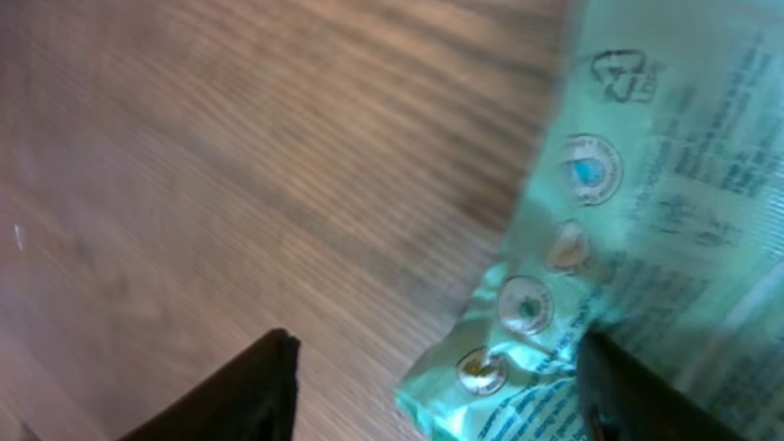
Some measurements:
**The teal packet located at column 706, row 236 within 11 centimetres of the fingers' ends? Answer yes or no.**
Yes

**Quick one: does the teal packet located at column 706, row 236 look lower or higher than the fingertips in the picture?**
Higher

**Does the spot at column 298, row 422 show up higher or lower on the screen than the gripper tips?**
Lower

